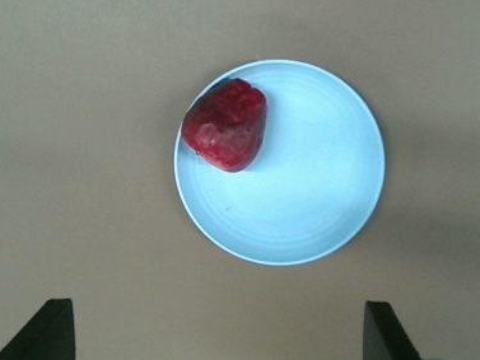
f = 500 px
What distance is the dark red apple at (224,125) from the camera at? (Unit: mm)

about 411 mm

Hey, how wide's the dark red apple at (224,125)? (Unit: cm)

about 6.7 cm

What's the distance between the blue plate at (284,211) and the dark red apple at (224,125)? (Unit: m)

about 0.131 m

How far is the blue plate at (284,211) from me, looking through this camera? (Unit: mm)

about 496 mm

